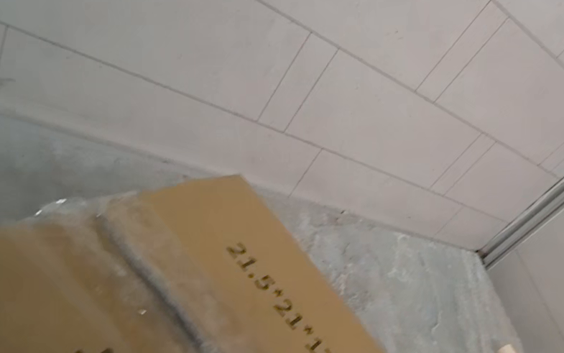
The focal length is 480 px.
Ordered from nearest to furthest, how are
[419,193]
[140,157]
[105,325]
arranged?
[105,325] → [140,157] → [419,193]

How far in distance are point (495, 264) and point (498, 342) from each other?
0.753 ft

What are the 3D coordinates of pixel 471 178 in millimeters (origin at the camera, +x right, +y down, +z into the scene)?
(313, 3, 752)

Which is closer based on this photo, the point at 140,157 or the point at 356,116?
the point at 140,157

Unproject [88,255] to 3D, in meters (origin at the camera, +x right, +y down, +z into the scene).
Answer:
(-0.081, 0.034, 0.229)

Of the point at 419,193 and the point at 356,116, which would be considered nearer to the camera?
the point at 356,116

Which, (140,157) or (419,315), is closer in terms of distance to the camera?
(140,157)

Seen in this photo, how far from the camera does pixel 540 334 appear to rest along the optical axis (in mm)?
781

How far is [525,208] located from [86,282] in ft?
2.712

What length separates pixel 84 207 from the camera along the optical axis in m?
0.245

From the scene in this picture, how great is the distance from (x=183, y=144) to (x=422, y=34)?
0.301 m

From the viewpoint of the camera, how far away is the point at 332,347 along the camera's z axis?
262 mm

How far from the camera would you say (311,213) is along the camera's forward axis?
2.175ft

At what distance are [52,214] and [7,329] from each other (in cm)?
5.6

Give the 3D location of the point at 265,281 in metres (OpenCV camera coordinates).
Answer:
(-0.008, 0.055, 0.269)

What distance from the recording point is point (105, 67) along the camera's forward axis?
1.737ft

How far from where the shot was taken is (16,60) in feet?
1.683

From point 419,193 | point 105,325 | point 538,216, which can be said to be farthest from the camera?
point 538,216

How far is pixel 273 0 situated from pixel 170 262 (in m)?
0.333

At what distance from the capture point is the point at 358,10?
52.8cm

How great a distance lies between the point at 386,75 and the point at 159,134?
26.8 cm

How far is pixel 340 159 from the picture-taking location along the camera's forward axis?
26.43 inches

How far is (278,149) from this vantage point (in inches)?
25.13
